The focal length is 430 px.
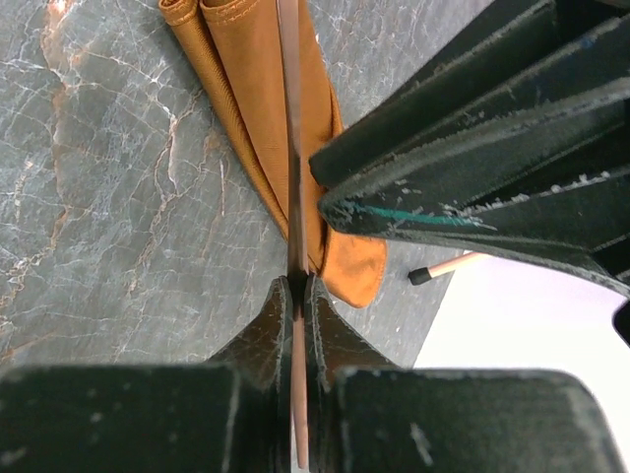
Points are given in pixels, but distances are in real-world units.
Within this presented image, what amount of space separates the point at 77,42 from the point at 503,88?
0.511ft

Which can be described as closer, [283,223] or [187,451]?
[187,451]

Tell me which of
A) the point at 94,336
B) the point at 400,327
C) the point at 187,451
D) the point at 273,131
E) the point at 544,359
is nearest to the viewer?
the point at 187,451

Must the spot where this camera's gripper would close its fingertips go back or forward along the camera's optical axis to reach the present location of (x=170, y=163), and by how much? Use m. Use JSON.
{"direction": "forward", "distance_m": 0.062}

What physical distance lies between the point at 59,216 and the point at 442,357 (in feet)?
2.108

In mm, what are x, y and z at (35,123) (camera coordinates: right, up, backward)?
(-106, 43, -158)

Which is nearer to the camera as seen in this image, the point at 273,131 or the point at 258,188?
the point at 273,131

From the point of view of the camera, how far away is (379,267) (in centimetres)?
36.8

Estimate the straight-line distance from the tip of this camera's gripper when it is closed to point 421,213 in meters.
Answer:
0.055

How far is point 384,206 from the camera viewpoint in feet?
0.361

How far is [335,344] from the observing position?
87 mm

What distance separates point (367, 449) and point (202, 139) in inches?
8.43

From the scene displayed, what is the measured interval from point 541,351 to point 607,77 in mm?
670

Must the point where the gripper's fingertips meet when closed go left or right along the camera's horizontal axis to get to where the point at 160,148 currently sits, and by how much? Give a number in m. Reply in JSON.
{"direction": "left", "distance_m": 0.070}

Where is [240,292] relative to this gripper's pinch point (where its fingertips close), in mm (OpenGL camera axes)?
(-45, -20, -134)

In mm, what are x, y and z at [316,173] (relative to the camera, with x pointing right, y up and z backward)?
(0, 19, -130)

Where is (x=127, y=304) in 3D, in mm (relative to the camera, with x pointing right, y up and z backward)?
(-95, -35, -213)

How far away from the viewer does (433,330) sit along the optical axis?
2.357ft

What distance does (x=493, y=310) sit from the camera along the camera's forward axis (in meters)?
0.701

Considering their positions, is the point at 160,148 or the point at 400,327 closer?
the point at 160,148

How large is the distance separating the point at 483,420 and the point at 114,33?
196 mm

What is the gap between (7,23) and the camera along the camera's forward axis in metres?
0.143

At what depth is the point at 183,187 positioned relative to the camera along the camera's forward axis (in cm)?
22.3

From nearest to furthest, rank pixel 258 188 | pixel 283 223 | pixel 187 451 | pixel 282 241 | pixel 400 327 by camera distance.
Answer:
pixel 187 451, pixel 258 188, pixel 283 223, pixel 282 241, pixel 400 327

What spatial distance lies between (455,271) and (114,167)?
655 millimetres

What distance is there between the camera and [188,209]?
9.02 inches

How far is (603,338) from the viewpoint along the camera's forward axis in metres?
0.630
